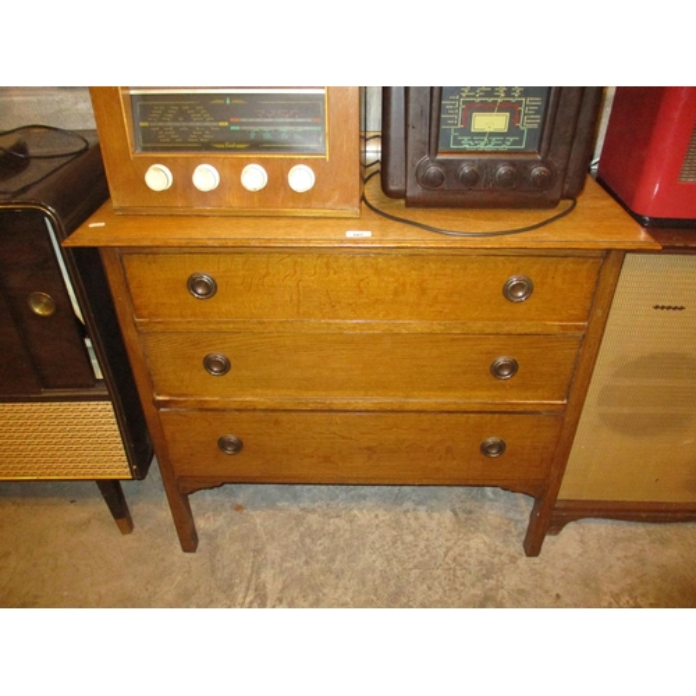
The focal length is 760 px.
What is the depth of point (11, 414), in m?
1.450
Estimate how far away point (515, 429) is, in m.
1.399
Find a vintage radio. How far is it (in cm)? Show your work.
Location: (233, 151)
Edges: (102, 145), (358, 156)
Size in the image = sqrt((358 - 102)^2 + (156 - 145)^2) = 256 px
True size: about 40.3 cm
Depth = focal length * true size / size in the image = 760 * 40.3 / 256 = 119.6 cm
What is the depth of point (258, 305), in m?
1.266
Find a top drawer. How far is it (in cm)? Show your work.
Location: (358, 288)
Edges: (128, 280), (592, 288)
Size in the image = sqrt((592 - 128)^2 + (288 - 280)^2) = 464 px
True size: about 76.0 cm
Depth = focal length * true size / size in the image = 760 * 76.0 / 464 = 124.5 cm
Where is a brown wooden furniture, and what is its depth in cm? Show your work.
Location: (364, 343)
Edges: (130, 347), (597, 343)
Size in the image = sqrt((597 - 130)^2 + (347 - 343)^2) = 467 px
True size: about 80.5 cm
Depth = focal length * true size / size in the image = 760 * 80.5 / 467 = 131.0 cm
